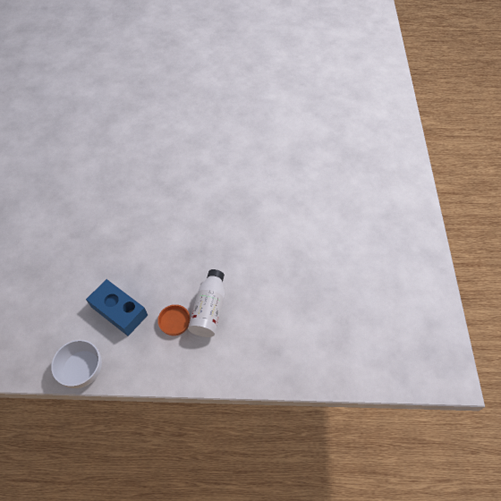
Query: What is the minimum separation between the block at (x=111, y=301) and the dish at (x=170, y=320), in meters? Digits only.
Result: 0.02
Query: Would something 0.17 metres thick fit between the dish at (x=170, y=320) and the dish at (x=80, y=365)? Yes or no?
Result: no
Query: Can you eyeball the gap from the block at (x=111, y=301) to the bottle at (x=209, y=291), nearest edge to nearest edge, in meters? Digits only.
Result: 0.08
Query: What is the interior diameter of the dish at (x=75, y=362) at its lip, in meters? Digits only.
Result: 0.07
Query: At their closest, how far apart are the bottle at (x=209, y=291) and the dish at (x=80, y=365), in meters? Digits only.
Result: 0.15
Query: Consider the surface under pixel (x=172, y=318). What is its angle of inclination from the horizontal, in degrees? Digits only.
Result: 0
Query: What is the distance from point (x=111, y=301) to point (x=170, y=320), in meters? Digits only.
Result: 0.11
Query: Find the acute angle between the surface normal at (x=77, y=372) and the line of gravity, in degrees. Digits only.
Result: 0
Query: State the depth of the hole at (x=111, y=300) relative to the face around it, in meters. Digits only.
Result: 0.01
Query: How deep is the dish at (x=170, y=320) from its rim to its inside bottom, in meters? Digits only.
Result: 0.01
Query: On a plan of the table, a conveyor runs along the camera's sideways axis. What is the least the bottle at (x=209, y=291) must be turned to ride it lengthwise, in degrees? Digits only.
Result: 79
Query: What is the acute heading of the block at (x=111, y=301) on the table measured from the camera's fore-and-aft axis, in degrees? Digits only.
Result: 53
